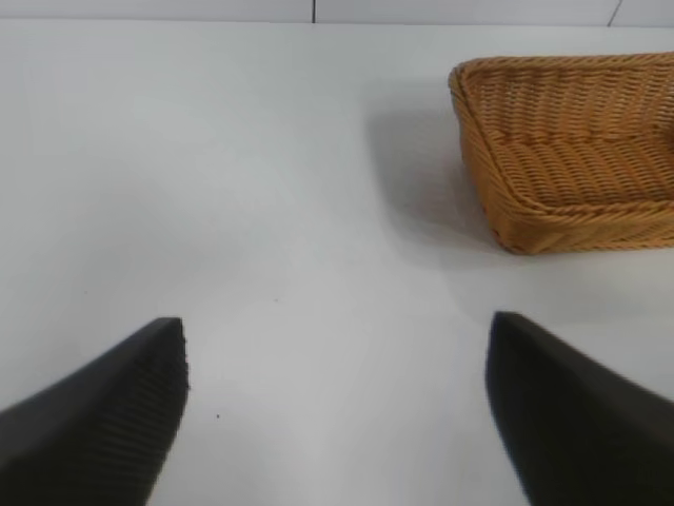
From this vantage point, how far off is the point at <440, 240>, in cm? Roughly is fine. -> Looks like 48 centimetres.
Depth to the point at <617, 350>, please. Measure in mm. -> 422 millimetres from the camera.
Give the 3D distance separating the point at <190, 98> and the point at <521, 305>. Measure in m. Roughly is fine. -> It comes to 0.39 metres.
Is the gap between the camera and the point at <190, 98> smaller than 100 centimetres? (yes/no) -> Yes.
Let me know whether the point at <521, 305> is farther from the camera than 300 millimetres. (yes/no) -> Yes.
